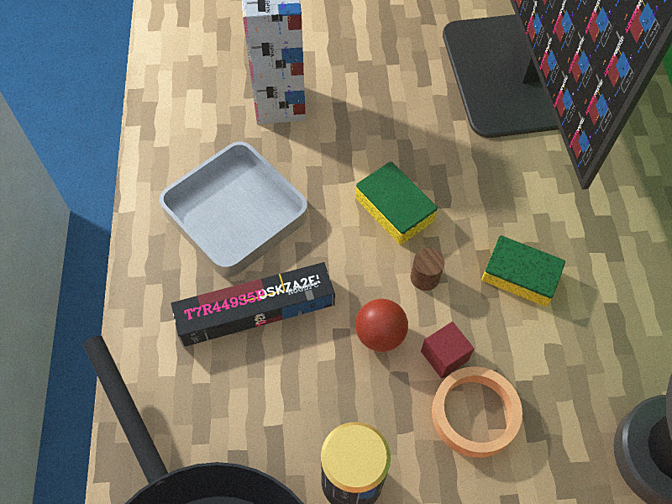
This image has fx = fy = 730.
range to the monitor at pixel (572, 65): 33.8 inches.
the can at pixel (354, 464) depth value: 26.8 inches.
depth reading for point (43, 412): 59.9 inches.
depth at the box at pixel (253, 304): 33.6 inches.
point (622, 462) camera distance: 31.0 inches.
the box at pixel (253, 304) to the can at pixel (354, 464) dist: 9.7 inches.
